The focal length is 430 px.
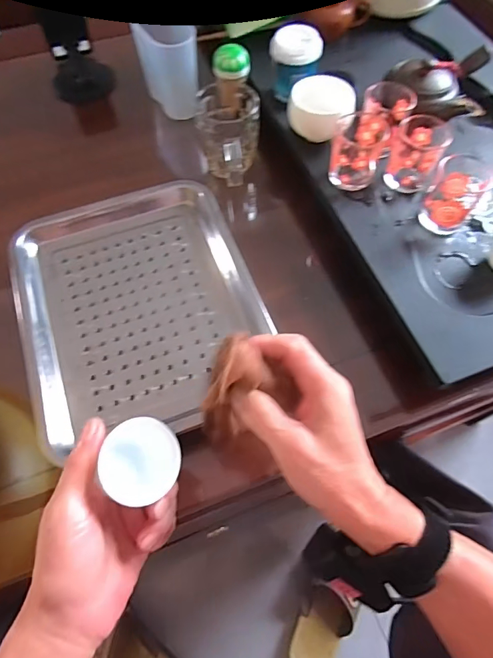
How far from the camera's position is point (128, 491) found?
0.275 metres

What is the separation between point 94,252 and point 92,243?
13 millimetres

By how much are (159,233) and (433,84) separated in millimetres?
397

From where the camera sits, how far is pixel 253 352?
294mm

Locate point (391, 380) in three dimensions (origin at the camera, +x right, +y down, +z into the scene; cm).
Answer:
(16.9, 6.0, 49.9)

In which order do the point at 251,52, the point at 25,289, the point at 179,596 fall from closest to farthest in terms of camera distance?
the point at 25,289 < the point at 251,52 < the point at 179,596

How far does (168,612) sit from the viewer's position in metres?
0.797

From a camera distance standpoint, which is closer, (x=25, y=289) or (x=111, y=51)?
(x=25, y=289)

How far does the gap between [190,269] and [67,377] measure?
0.173 m

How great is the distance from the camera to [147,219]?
512 millimetres

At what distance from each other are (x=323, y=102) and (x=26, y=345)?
1.410ft

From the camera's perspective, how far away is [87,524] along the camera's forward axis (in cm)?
26.8

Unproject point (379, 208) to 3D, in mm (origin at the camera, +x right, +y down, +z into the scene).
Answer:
(155, -140, 497)

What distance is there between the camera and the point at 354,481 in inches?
10.97

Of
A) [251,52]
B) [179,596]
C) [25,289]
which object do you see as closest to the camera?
[25,289]

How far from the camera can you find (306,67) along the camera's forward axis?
0.533 metres

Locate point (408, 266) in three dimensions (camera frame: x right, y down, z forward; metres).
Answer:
(0.172, -0.066, 0.455)

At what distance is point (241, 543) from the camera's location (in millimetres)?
846

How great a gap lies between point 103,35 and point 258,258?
440 mm

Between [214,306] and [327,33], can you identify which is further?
[327,33]

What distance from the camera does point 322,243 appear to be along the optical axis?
1.787 ft

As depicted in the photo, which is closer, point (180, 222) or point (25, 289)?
point (25, 289)

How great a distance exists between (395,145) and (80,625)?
53.9 cm
